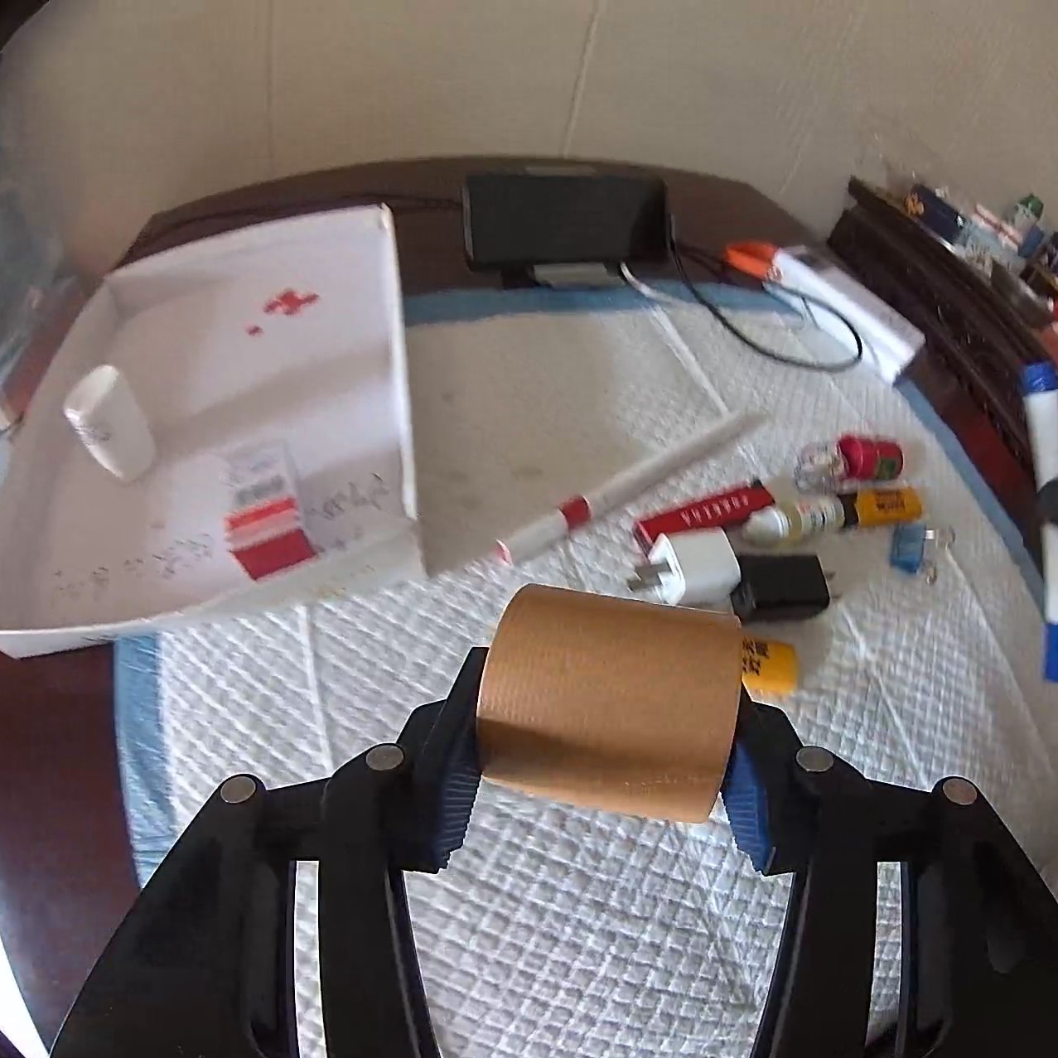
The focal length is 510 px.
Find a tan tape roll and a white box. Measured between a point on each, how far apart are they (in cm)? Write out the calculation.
Tan tape roll: pixel (604, 701), depth ≈ 9.1 cm
White box: pixel (227, 364), depth ≈ 23.8 cm
Offset in the image plane ≈ 26.4 cm
Depth offset = 23.8 - 9.1 = 14.7 cm
Straight-line distance = √(offset in the image plane² + depth offset²) = √(26.4² + 14.7²) = 30.2 cm
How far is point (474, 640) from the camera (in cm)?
19.5
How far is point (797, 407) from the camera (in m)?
0.318
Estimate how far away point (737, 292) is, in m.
0.385
